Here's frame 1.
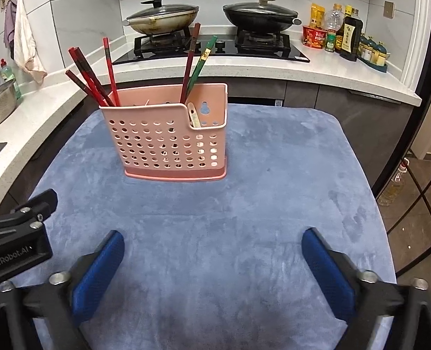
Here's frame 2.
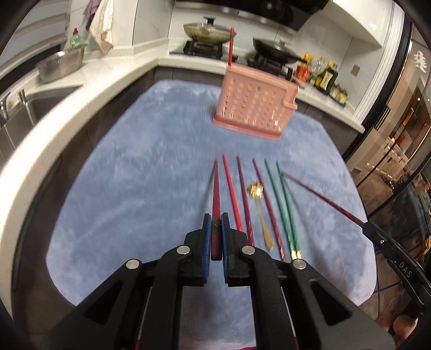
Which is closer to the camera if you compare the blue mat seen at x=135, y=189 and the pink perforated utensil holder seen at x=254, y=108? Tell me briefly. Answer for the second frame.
That would be the blue mat.
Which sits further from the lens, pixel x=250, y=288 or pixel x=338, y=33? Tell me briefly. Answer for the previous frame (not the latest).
Pixel x=338, y=33 is further away.
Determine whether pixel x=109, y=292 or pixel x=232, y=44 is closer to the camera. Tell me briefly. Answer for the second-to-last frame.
Pixel x=109, y=292 is closer to the camera.
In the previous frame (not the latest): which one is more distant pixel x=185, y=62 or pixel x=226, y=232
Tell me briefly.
That's pixel x=185, y=62.
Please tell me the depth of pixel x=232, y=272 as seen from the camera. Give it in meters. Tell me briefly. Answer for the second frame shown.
Maybe 0.067 m.
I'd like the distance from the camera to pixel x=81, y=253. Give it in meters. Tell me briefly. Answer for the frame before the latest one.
About 0.270 m.
